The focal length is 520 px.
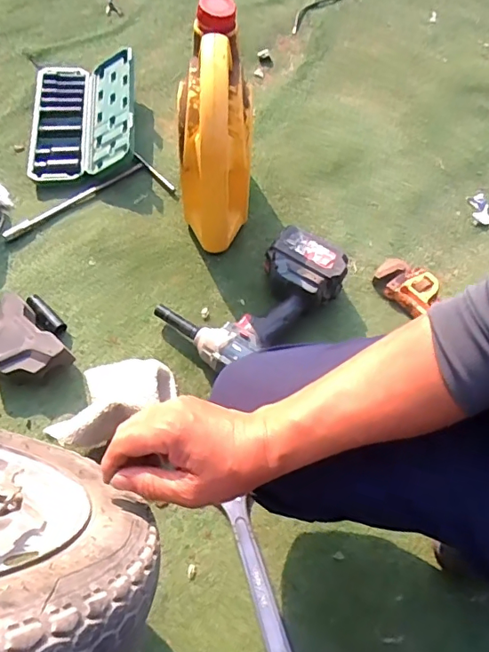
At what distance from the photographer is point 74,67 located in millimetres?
1085

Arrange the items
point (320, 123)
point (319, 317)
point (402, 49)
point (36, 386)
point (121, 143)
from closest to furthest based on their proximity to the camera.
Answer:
point (36, 386)
point (319, 317)
point (121, 143)
point (320, 123)
point (402, 49)

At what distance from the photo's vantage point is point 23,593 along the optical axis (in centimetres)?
27.7

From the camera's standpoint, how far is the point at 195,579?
648mm

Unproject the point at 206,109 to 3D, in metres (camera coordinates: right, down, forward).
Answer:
(-0.049, -0.280, 0.666)

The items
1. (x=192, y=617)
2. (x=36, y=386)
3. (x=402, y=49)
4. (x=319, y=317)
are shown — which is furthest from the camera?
(x=402, y=49)

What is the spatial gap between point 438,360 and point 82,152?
80.1cm

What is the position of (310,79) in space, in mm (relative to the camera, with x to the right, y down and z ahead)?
(144, -536, 1119)

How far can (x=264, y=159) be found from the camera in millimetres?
973

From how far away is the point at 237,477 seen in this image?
1.357ft

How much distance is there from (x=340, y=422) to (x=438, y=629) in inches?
16.22

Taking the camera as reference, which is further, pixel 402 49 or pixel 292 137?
pixel 402 49

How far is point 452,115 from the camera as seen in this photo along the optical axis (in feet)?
3.477

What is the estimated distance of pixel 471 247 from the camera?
920 millimetres

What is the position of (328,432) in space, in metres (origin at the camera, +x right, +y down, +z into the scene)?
(0.067, 0.085, 0.412)

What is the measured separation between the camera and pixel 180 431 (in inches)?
16.02

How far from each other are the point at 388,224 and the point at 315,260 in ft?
0.732

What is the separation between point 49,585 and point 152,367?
0.467 m

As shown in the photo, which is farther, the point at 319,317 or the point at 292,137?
the point at 292,137

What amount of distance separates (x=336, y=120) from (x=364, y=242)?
1.035ft

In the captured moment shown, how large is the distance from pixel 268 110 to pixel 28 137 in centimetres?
47.7

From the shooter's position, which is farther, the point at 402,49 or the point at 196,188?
the point at 402,49

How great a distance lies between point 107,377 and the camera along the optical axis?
0.750m
